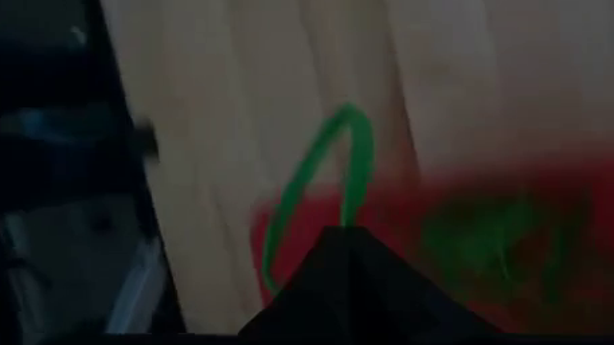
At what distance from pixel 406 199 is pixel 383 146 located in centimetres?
3.0

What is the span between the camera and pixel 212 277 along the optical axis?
29.9 centimetres

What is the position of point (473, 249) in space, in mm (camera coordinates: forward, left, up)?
(209, -79, -36)

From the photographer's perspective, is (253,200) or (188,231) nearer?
(253,200)

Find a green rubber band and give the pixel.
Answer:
[316, 187]

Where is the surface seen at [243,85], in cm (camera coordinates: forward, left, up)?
(26.3, 3.8, 5.2)

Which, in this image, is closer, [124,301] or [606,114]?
[606,114]

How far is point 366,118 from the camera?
0.23 metres

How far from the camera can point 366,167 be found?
0.773ft

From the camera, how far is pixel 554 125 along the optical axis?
0.19m

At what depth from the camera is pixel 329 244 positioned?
9.3 cm

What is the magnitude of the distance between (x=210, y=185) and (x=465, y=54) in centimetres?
17.3

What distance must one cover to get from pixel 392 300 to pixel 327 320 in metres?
0.01

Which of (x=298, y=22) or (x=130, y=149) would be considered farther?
(x=130, y=149)

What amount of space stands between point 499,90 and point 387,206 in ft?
0.26

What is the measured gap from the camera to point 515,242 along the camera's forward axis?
20.6cm

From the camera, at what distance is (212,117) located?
0.28 metres

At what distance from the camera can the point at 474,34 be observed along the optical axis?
0.20 m
